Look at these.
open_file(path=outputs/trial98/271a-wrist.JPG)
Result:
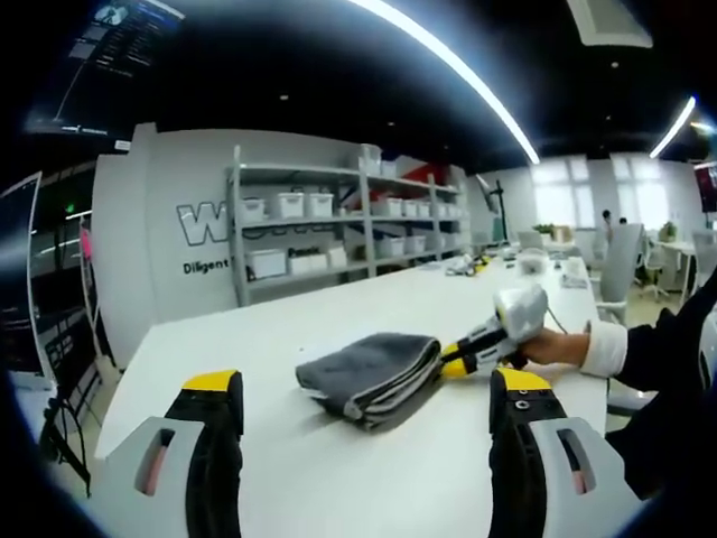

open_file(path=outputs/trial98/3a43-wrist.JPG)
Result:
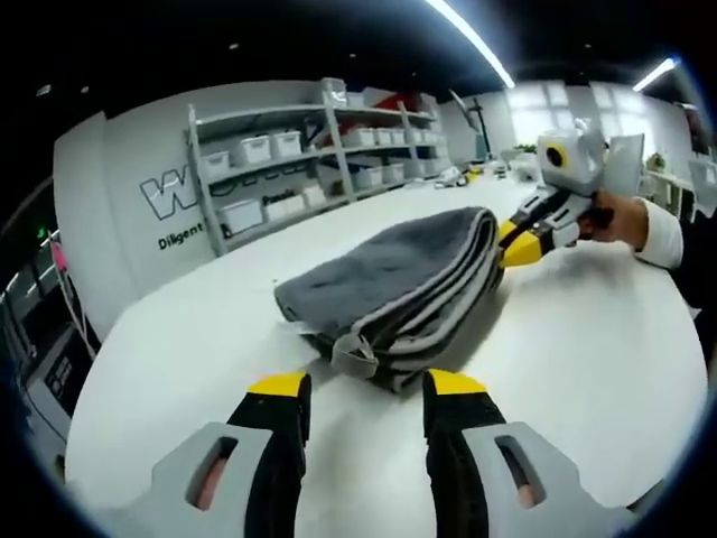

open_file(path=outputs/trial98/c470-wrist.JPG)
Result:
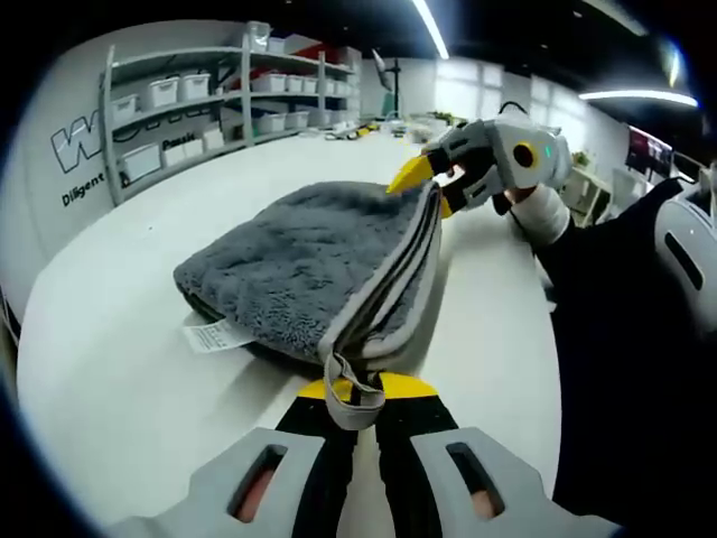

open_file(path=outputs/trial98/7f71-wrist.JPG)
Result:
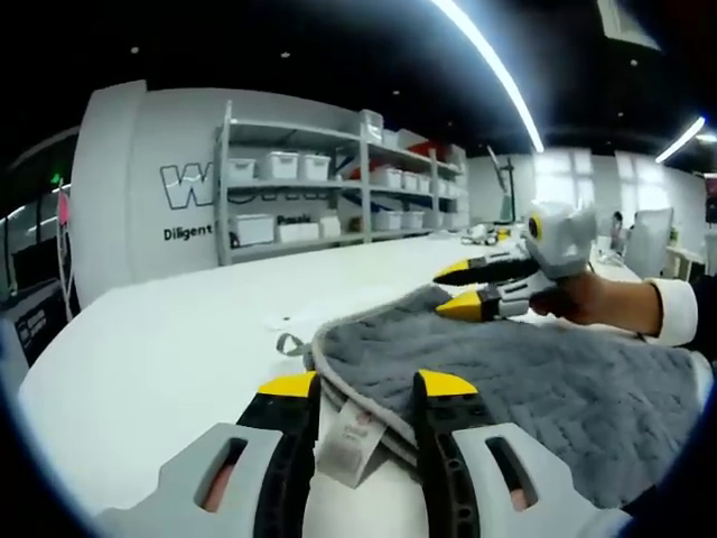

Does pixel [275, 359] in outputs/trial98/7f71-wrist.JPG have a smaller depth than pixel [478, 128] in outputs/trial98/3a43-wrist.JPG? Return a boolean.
true
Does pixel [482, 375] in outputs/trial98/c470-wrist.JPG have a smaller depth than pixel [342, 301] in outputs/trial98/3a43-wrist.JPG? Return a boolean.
true
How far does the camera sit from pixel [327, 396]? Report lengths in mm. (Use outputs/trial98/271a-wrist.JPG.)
288 mm
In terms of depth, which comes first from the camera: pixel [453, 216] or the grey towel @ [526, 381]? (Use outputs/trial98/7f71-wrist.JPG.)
the grey towel @ [526, 381]
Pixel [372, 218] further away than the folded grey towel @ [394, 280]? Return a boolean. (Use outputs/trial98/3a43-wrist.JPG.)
true
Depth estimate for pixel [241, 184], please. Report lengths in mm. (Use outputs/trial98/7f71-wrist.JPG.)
1714 mm
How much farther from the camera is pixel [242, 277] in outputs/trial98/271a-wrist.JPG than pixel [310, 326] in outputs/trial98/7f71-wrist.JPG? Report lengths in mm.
1701 mm
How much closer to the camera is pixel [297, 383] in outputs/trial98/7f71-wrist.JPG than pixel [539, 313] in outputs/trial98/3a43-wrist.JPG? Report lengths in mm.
76 mm
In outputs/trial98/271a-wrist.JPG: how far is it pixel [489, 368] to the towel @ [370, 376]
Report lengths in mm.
220 mm
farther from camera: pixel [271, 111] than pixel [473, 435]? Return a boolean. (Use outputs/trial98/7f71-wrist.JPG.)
true
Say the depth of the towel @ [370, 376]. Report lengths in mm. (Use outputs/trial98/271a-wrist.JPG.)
313 mm
